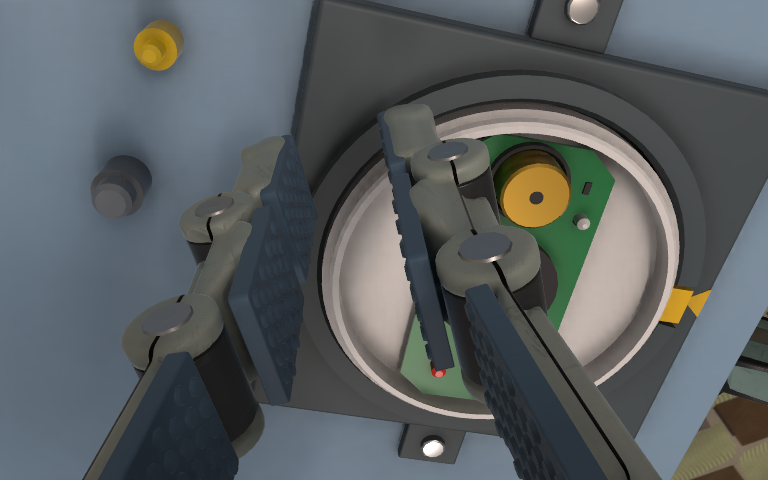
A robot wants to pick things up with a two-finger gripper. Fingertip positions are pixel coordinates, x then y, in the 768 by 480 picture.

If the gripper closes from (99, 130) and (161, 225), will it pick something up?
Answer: Yes

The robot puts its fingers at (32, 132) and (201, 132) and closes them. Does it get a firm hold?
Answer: No

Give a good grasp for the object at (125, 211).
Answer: [[69, 146], [180, 211]]

